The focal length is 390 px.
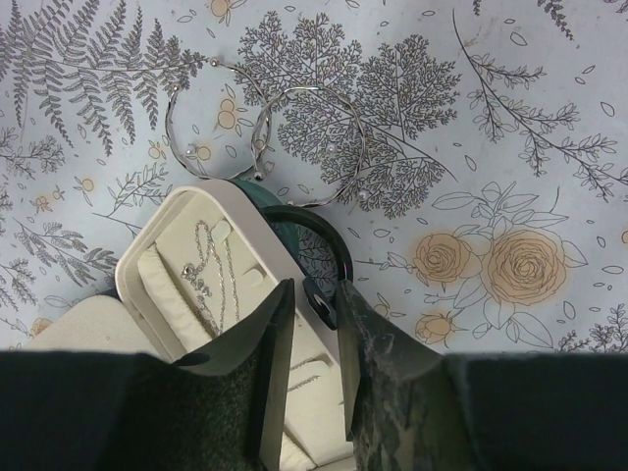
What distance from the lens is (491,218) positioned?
0.633 ft

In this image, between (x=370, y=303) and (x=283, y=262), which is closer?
(x=283, y=262)

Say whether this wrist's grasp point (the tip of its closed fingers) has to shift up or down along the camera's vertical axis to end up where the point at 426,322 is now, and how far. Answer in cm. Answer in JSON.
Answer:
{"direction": "down", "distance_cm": 2.7}

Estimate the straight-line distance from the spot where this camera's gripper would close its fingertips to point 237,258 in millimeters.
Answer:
55

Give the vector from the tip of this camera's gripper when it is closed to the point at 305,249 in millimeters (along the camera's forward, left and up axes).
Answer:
(70, 6, 13)

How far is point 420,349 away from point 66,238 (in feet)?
0.869

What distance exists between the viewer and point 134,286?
22.6 cm

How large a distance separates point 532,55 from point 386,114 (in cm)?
7.1

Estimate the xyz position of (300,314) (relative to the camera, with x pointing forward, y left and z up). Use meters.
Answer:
(0.161, 0.007, -0.031)

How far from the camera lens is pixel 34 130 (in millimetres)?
251

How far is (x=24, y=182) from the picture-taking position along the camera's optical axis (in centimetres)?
26.1

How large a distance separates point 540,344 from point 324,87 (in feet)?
0.573

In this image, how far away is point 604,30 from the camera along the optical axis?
16.8 cm

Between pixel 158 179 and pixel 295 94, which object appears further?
pixel 158 179

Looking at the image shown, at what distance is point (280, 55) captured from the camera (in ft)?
0.670

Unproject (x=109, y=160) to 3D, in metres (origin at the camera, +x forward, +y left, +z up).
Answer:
(0.241, 0.132, 0.050)

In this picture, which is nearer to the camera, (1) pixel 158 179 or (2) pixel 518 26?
(2) pixel 518 26

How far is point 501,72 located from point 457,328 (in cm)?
13.0

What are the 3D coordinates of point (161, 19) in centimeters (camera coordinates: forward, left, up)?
(21.7, 8.9, 12.6)

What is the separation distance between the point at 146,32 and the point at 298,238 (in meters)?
0.149

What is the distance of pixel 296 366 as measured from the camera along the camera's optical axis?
0.626ft

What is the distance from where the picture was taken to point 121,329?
220 mm

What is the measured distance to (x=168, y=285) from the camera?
21.4 centimetres

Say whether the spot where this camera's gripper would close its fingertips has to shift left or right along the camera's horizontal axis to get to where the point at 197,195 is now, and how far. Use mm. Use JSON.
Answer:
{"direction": "left", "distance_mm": 55}

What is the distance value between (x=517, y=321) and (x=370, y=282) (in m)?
0.079
